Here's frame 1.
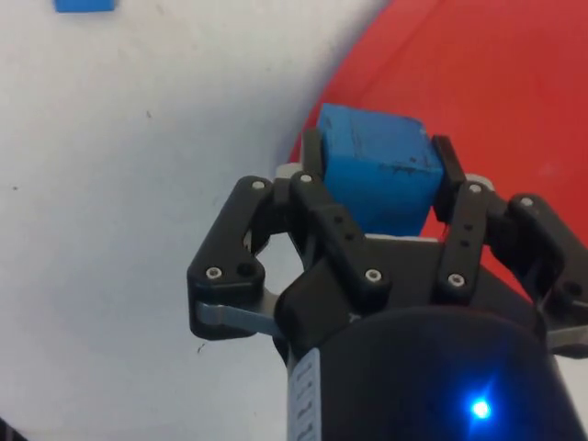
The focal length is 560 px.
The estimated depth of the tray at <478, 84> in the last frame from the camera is 373 millimetres.
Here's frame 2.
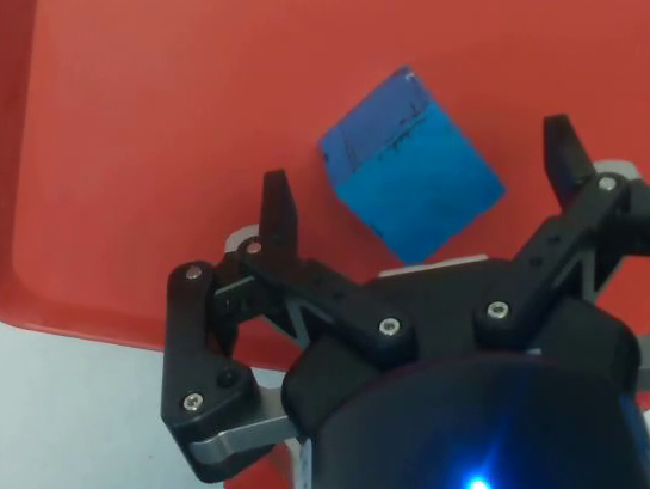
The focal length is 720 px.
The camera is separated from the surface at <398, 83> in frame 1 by 367 millimetres.
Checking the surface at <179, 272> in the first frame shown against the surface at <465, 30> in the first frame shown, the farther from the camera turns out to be the surface at <179, 272> in the first frame shown.
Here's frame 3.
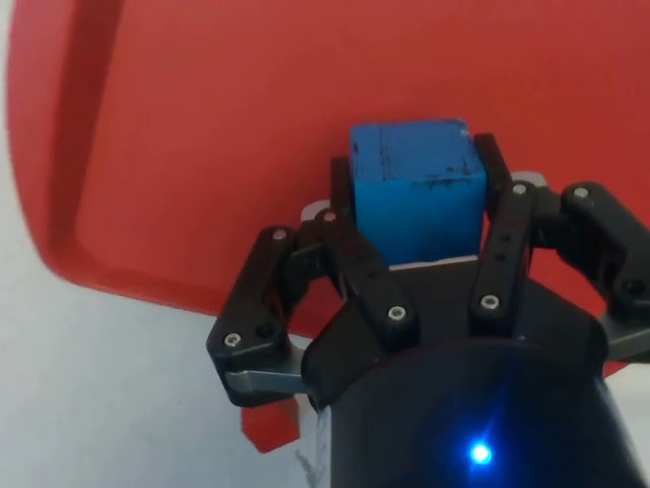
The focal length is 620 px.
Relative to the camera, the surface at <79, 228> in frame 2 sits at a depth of 318 millimetres.
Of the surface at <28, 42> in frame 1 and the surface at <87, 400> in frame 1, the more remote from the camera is the surface at <87, 400> in frame 1.
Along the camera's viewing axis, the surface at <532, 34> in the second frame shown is 298 millimetres out.
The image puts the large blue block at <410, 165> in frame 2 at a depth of 267 millimetres.
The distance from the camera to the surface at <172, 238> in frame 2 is 326 millimetres.
